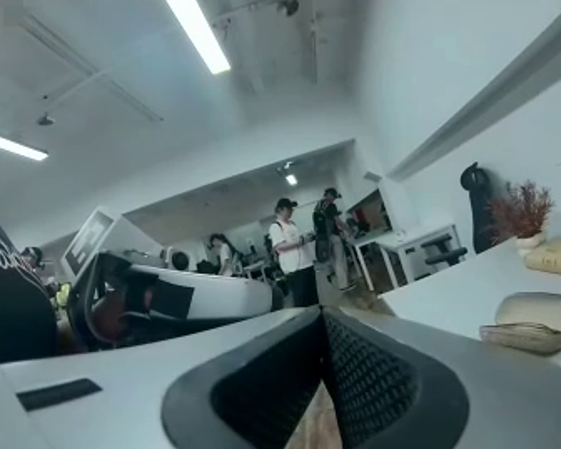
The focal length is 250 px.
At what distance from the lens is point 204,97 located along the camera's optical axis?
3.203 meters

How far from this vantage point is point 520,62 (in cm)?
64.3

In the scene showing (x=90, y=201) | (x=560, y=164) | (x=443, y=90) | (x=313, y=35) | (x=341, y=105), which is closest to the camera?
(x=560, y=164)

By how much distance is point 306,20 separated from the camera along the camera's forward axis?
2.112 meters

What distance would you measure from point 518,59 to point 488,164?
0.749 m

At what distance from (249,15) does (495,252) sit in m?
2.670

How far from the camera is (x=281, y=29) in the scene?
219.1 cm

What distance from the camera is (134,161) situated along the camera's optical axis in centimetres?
358.5

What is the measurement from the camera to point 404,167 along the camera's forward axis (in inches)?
98.68

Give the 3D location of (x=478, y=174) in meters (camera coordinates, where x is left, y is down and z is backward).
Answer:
(-1.210, -0.280, -1.242)

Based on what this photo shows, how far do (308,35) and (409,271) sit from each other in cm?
268.1

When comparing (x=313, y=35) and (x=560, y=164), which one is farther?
(x=313, y=35)

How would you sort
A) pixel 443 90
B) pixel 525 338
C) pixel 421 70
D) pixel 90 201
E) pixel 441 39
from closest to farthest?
pixel 525 338 < pixel 441 39 < pixel 443 90 < pixel 421 70 < pixel 90 201

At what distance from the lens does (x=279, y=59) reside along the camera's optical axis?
2.685 m

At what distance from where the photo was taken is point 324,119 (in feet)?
10.249

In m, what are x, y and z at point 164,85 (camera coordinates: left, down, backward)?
(1.516, -1.672, -2.820)

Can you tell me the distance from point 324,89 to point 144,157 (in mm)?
2813

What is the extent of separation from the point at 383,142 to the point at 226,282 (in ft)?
9.490

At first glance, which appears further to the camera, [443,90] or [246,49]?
[246,49]

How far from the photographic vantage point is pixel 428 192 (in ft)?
7.293

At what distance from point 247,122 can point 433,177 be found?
8.059ft

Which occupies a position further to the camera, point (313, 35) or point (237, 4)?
point (313, 35)

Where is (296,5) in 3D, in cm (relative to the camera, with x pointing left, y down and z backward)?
(-6.4, -178.5, -162.7)
